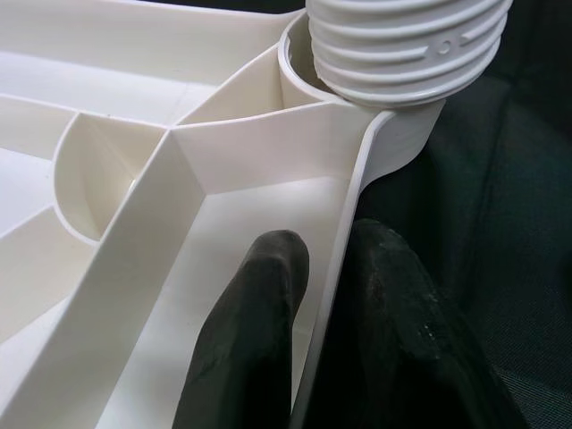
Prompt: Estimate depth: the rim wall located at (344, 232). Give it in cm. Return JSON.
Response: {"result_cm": 8.7}

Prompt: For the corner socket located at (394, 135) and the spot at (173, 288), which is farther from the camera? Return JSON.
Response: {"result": "spot at (173, 288)"}

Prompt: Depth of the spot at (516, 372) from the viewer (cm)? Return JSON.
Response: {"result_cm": 10.0}

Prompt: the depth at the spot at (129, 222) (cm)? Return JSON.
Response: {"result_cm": 11.5}

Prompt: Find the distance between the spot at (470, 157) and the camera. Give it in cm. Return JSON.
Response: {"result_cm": 13.5}

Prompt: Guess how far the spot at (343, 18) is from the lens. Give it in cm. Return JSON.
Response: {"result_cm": 7.8}

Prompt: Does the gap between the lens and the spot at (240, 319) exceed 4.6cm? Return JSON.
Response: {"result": true}

